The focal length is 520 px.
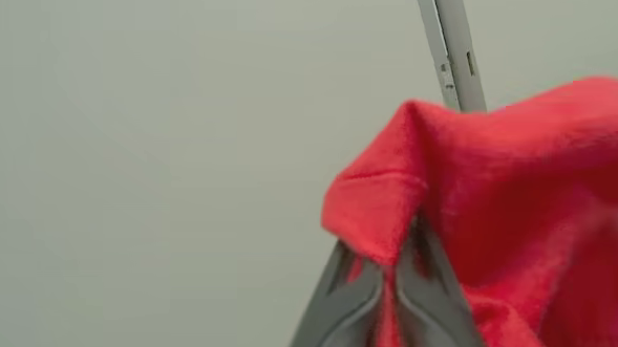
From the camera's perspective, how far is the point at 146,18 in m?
0.497

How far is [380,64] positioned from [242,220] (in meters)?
0.267

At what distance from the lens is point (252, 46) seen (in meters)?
0.559

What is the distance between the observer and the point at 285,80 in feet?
1.923

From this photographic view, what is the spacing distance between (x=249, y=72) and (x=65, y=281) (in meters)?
0.272

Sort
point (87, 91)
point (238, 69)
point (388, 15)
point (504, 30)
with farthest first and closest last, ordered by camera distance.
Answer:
point (504, 30) → point (388, 15) → point (238, 69) → point (87, 91)

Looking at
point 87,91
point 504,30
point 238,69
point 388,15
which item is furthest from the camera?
point 504,30

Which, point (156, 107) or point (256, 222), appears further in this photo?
point (256, 222)

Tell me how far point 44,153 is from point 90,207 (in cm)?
6.2

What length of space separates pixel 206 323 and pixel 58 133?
248 millimetres

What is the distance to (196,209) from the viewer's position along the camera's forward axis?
21.74 inches

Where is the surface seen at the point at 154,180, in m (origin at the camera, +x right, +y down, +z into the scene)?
(-0.149, 0.007, 0.524)

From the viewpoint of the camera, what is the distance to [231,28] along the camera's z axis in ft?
1.783

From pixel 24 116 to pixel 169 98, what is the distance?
124 mm

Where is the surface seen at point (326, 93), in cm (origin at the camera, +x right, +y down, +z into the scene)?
(2.4, -9.7, 61.9)

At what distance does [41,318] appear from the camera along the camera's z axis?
488 millimetres

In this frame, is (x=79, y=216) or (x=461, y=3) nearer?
(x=79, y=216)

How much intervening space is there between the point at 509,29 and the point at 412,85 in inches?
8.72

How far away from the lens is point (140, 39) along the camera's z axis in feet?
1.629

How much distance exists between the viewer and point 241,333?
599mm

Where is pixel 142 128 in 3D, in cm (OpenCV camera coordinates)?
(-15.6, -4.4, 51.0)

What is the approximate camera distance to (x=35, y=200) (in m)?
0.471
